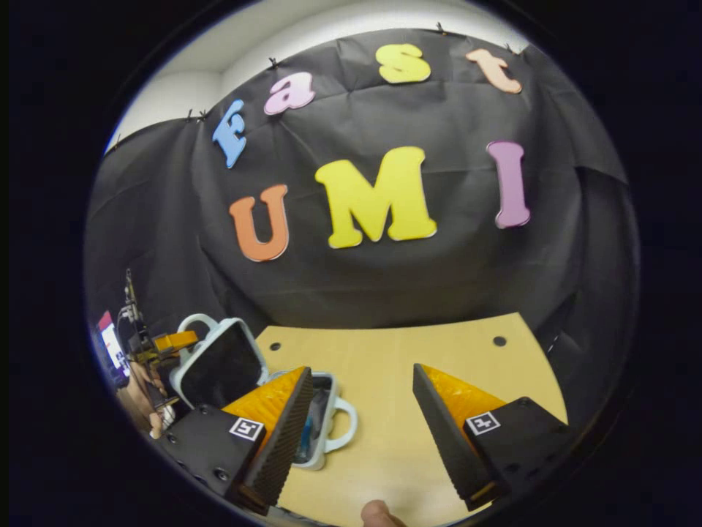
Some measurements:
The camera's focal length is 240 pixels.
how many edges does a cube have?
twelve edges
How distant is the spot at (368, 137) from the spot at (404, 351) (centimetres)? Digits only.
81.0
What's farther from the viewpoint: the spot at (385, 310) or the spot at (404, 351)?
spot at (385, 310)
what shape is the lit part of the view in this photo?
it's roughly a circle, with black all around it.
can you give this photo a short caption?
gripper view of a table and colourful letters
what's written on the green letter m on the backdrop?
the m is actually yellow, and there's nothing written on it.
